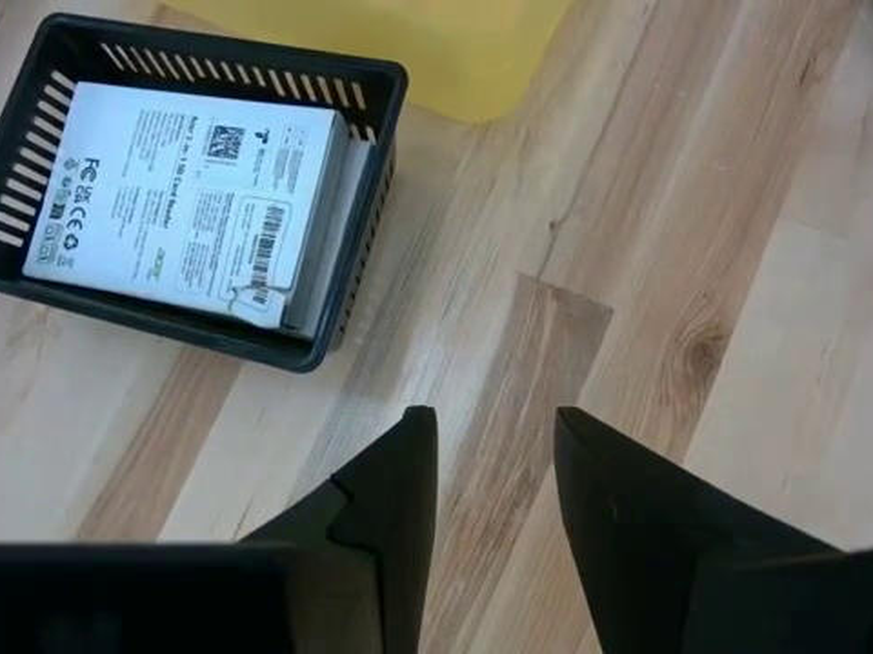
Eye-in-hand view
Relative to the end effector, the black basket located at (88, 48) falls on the left.
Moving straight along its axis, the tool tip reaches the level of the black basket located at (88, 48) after 0.17 m.
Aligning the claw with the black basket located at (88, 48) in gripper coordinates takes 0.16 m to the left and 0.08 m up.
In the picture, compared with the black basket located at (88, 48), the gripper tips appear lower.
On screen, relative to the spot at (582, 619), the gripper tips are higher.
